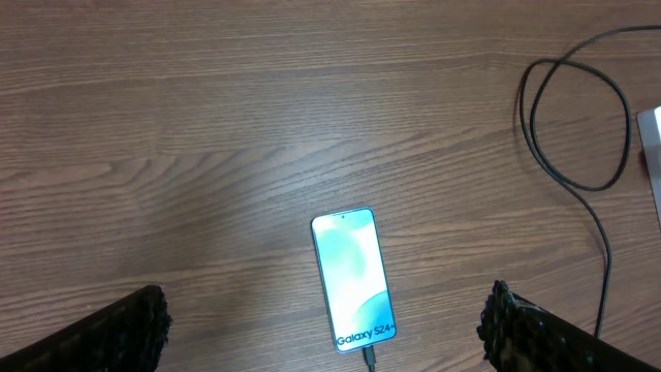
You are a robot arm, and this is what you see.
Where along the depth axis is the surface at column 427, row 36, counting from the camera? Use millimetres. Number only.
446
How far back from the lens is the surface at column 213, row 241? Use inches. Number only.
14.6
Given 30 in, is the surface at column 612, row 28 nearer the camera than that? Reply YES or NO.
YES
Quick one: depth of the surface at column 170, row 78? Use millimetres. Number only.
375
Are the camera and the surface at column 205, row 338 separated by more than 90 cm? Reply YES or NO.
NO
